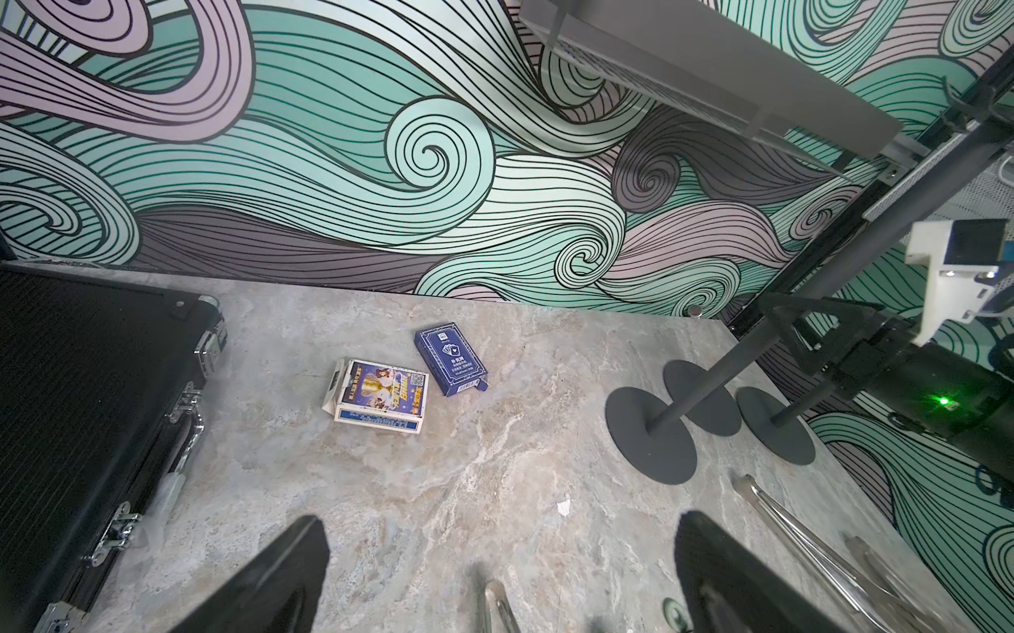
Question: If the black case located at (107, 348) were slid straight up to the top edge of the photo, would it still be in the right half?
[A] yes [B] no
Answer: [B]

Question: The black case located at (107, 348) would end up on which side, right or left, if the picture were turned through 360°?
[A] right [B] left
Answer: [B]

